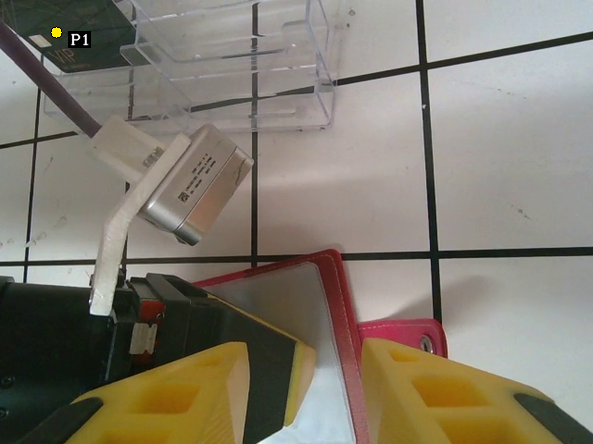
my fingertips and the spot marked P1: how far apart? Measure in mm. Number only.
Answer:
249
